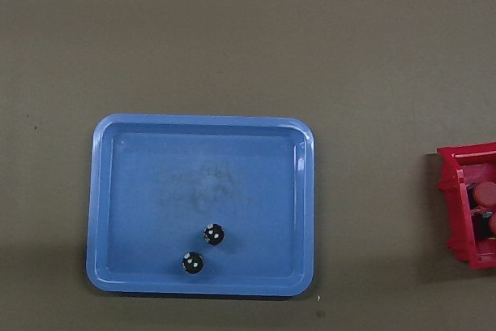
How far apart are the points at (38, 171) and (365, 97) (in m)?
0.524
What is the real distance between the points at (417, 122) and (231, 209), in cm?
32.4
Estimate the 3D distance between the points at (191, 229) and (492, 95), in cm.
51.8
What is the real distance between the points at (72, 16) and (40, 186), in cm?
27.5
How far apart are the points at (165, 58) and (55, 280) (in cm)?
38.4
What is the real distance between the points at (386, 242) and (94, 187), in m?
0.449
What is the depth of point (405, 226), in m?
0.847
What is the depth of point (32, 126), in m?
0.872
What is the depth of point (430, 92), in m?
0.877
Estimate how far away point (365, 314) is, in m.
0.838
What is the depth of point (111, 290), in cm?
81.7
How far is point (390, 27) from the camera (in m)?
0.885
